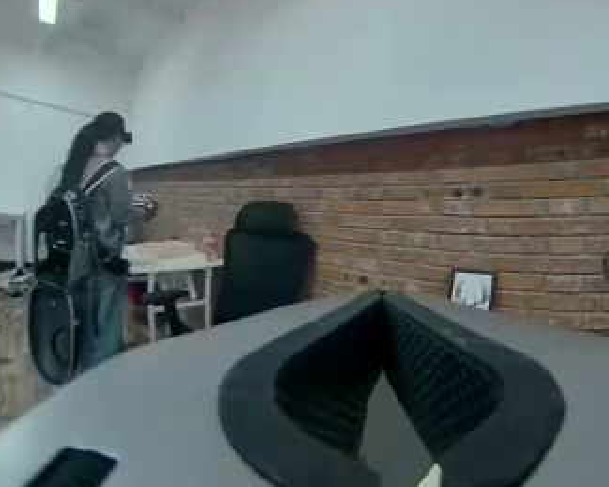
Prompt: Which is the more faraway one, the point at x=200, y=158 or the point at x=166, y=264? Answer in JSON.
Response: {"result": "point at x=200, y=158"}

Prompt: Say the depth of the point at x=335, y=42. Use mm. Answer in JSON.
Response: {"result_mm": 999}

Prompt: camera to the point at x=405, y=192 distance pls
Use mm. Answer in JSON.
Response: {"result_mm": 994}

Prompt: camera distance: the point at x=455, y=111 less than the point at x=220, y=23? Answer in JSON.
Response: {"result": true}

